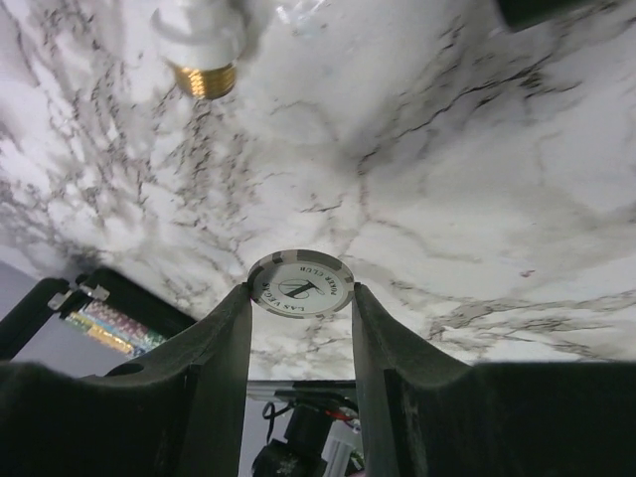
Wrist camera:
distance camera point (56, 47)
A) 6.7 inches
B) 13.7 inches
A
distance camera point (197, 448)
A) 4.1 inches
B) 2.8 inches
B
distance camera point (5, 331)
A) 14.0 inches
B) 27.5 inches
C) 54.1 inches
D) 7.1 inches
A
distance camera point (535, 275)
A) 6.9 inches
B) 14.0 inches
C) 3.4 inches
A
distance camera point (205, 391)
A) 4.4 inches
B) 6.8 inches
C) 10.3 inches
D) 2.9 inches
D
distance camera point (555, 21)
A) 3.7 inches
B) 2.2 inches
A
